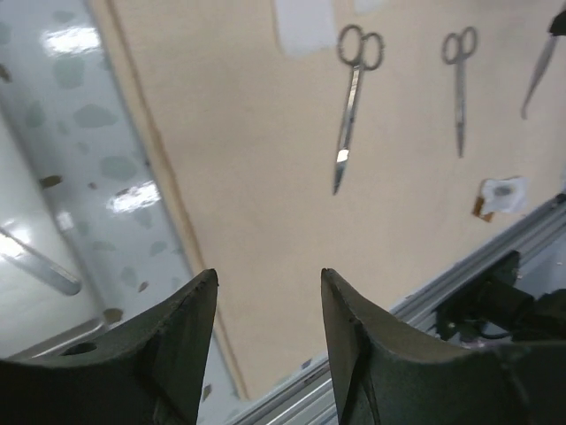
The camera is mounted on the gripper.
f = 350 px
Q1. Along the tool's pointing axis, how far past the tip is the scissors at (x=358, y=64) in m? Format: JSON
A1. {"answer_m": 0.201}

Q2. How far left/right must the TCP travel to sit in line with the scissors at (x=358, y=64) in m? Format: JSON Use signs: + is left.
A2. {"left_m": -0.067}

